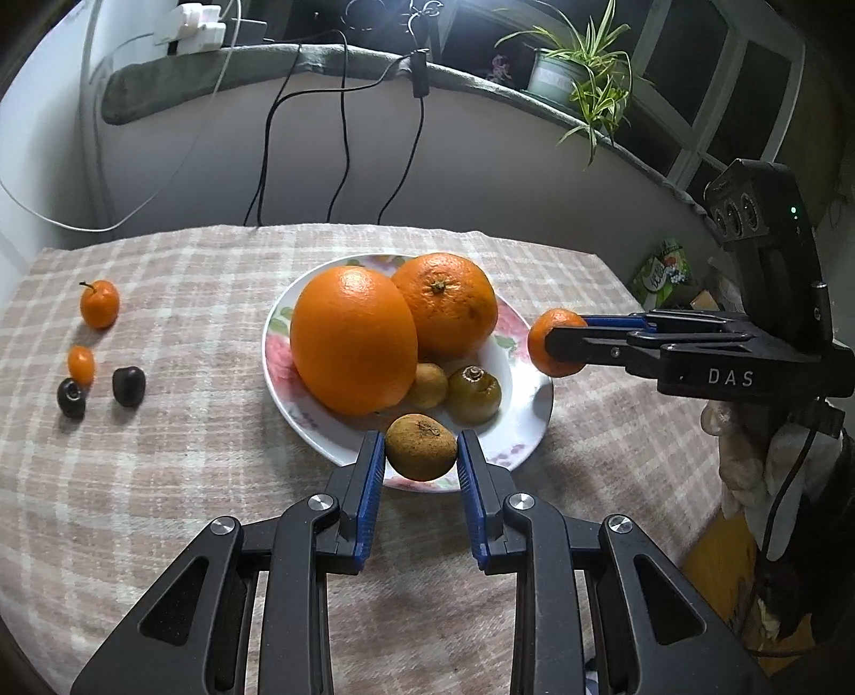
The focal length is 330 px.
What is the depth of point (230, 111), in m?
0.273
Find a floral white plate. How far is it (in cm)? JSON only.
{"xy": [512, 435], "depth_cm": 17.4}
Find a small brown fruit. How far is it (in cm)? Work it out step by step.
Location: (420, 447)
Edges: (421, 414), (421, 481)
Apparent span = 481 − 414 = 67 px
Physical span ≈ 2.4 cm
Depth = focal length × physical span ÷ apparent span = 330 × 2.4 ÷ 67 = 11.8 cm
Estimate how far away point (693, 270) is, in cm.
79.4
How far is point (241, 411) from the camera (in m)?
0.165
